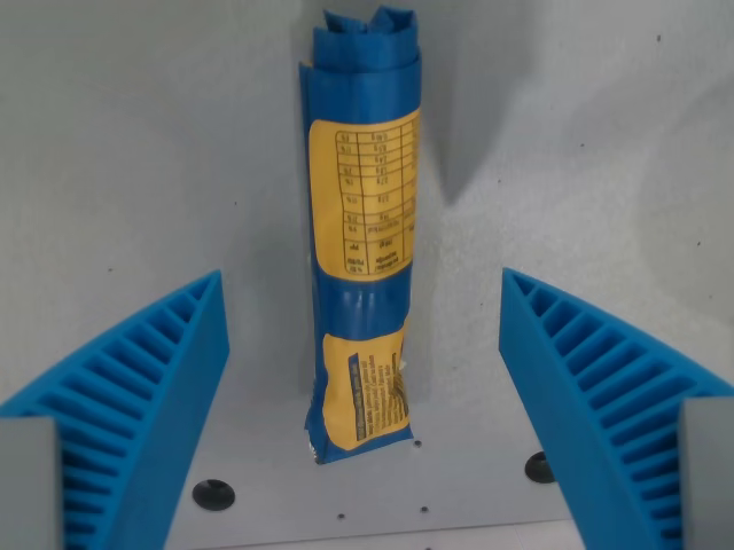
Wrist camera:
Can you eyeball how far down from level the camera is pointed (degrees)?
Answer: 63°
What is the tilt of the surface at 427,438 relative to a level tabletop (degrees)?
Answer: 0°
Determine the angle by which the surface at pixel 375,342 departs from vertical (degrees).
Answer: 77°
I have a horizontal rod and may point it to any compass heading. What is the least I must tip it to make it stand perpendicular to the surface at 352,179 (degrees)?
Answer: 71°
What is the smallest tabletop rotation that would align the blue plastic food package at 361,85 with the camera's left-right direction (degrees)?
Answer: 89°
